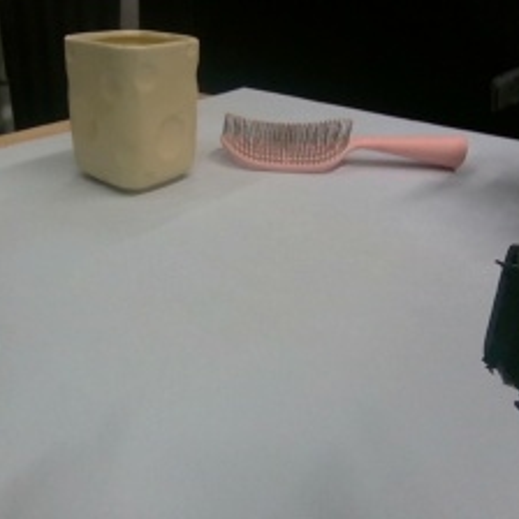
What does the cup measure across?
approximately 98 mm
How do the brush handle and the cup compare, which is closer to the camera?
the cup
